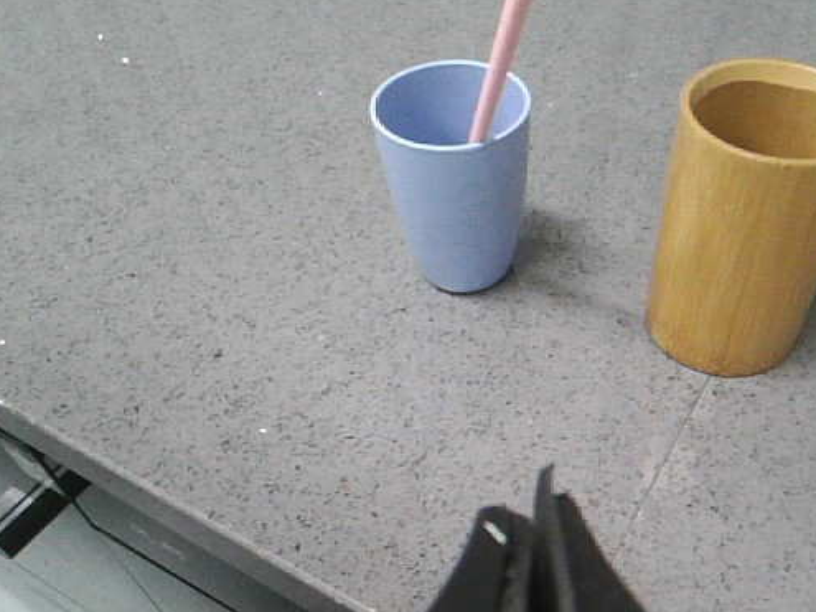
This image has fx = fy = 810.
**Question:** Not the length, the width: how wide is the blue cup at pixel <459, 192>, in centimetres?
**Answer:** 6.7

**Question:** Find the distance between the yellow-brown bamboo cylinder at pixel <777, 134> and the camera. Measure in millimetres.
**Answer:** 383

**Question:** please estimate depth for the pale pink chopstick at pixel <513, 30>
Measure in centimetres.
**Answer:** 29.7

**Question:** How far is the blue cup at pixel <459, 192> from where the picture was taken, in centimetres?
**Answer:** 38.6

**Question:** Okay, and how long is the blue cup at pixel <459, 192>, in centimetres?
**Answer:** 12.0

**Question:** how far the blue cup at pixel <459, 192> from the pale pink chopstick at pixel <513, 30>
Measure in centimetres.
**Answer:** 10.1

